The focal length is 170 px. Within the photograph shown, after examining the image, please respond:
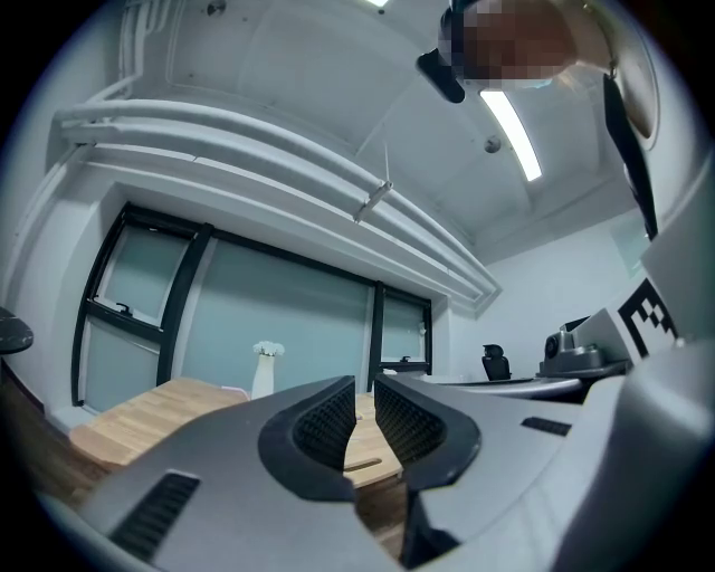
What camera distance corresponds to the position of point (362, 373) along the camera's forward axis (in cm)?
148.8

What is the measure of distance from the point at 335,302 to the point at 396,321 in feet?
2.480

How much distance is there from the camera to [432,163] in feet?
5.813

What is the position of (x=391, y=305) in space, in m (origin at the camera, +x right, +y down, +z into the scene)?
(0.366, 0.201, 1.887)

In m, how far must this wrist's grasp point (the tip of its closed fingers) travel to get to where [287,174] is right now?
1.167

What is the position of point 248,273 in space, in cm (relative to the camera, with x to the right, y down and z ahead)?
(-87.6, -11.7, 119.2)

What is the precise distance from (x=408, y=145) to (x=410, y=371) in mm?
2654

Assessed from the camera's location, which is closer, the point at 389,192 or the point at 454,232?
the point at 389,192

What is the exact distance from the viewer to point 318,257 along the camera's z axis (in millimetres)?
1427

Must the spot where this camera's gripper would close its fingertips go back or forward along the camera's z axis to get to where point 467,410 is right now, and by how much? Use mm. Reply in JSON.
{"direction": "back", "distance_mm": 56}

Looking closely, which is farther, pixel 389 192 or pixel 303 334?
pixel 303 334

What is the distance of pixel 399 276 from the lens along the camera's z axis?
5.383 feet

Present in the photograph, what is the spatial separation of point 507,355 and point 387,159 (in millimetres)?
3107

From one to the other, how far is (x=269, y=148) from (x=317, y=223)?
63.7 cm

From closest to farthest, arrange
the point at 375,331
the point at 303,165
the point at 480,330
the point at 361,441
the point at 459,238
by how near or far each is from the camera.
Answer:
the point at 361,441 < the point at 303,165 < the point at 375,331 < the point at 480,330 < the point at 459,238

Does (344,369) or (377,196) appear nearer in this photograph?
(377,196)

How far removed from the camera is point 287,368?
1.169m

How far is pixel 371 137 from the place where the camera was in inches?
55.80

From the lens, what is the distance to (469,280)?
201.0 centimetres

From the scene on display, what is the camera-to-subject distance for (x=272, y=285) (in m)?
1.271

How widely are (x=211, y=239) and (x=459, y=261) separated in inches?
95.34

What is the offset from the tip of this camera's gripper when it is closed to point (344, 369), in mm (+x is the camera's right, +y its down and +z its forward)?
(-139, 673, 1303)

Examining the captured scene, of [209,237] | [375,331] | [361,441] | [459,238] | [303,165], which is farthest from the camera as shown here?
[459,238]

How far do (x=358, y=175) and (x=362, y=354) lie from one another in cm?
145.7

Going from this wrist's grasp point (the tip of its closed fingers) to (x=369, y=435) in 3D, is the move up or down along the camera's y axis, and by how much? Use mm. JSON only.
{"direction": "down", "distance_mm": 472}

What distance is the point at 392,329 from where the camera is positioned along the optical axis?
181.1 centimetres

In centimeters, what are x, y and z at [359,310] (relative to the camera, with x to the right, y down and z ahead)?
(-0.2, 22.0, 165.9)
